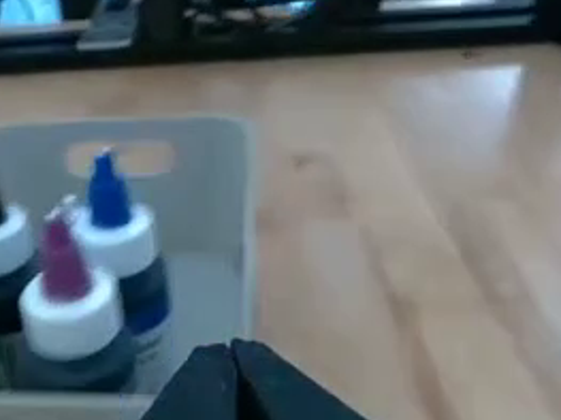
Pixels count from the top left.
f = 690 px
<question>Point x=193, y=329 farther than point x=188, y=404 by in cm? A rough figure will do.</question>
<answer>25</answer>
<question>Depth to point x=54, y=293, please. In cm, please. A rough figure will do.</question>
<answer>19</answer>
<question>Is point x=555, y=239 nearer the camera than point x=26, y=94 is? Yes or no?</question>
<answer>Yes.</answer>
<question>Give the depth of point x=13, y=322 relative to the camera. In cm, please. A rough figure will do.</question>
<answer>23</answer>
<question>Could you work out the distance between point x=54, y=293 and point x=26, y=94 in cm? A rough figure will do.</question>
<answer>46</answer>
